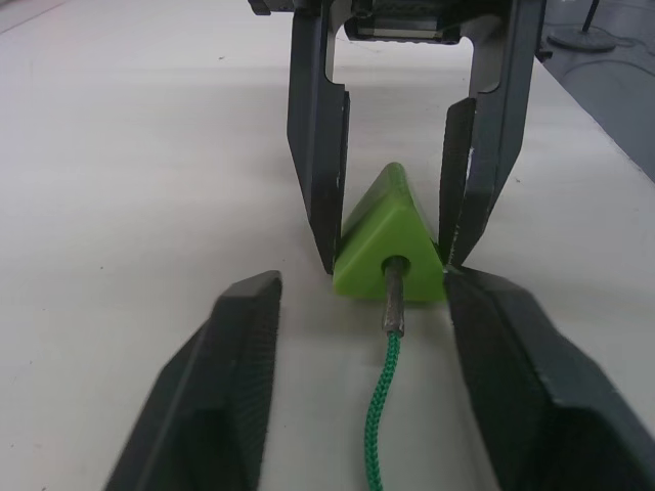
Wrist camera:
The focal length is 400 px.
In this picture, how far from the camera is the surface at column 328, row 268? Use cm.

11.2 centimeters, roughly.

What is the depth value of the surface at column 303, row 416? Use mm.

89 millimeters.

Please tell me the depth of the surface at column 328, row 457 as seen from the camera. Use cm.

Maybe 8.3 centimeters.

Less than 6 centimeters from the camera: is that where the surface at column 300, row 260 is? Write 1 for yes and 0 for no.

0

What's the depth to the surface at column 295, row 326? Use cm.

10.7 centimeters, roughly.

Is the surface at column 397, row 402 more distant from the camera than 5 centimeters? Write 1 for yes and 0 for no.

1

